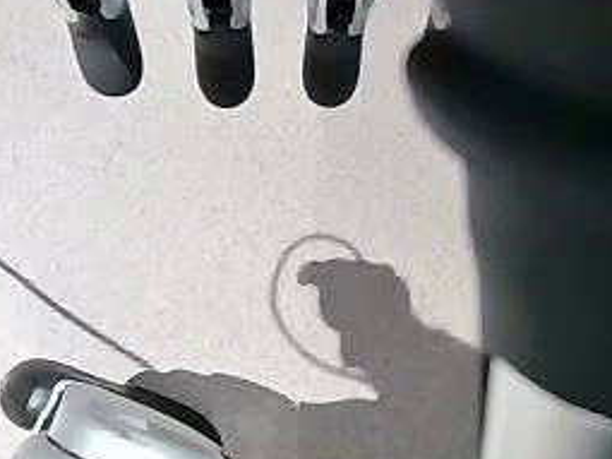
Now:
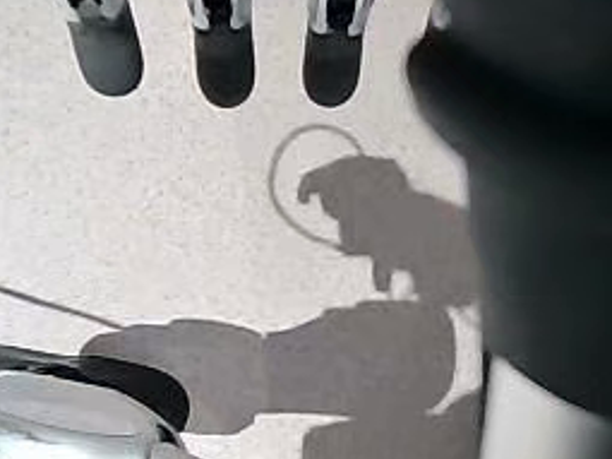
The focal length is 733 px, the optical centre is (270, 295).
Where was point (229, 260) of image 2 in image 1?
[284, 324]
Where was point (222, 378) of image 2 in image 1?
[256, 436]
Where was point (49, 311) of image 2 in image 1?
[110, 336]
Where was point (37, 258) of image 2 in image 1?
[110, 284]
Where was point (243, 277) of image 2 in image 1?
[294, 343]
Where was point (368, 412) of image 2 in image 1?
out of view
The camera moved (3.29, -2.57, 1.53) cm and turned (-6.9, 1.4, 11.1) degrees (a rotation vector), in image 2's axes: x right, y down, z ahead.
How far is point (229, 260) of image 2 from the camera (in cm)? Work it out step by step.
In image 1: (284, 324)
Lens distortion: small
With the camera's turn undone = (284, 324) rotated by (6.9, -1.4, -11.1) degrees = (263, 235)
Shift in x = 263 - 229 = 34 px
Pixels from centre = 263 - 270 = -7 px
Depth = (focal length × move right - pixels from centre × move ahead) / shift = (733 × 3.29 - (-7) × 1.53) / 34 = (2411.57 - (-10.71)) / 34 = 2422.28 / 34 = 71.2 cm
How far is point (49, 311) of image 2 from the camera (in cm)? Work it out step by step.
In image 1: (110, 336)
Lens distortion: small
With the camera's turn undone = (110, 336) rotated by (6.9, -1.4, -11.1) degrees = (94, 280)
Shift in x = 94 - 49 = 45 px
Pixels from centre = 94 - 270 = -176 px
Depth = (focal length × move right - pixels from centre × move ahead) / shift = (733 × 3.29 - (-176) × 1.53) / 45 = (2411.57 - (-269.28)) / 45 = 2680.85 / 45 = 59.6 cm
